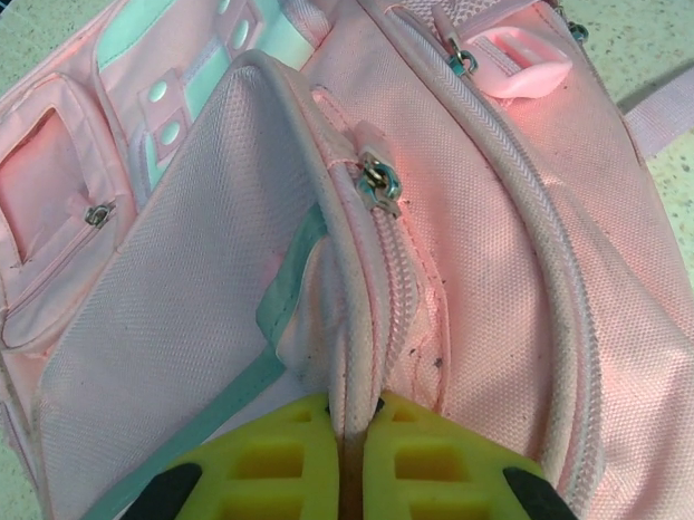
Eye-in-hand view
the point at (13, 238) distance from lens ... 26.1 cm
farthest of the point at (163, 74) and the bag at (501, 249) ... The point at (163, 74)
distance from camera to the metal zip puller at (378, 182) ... 9.5 cm
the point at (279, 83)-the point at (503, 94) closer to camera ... The point at (279, 83)
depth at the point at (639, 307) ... 10.9 cm
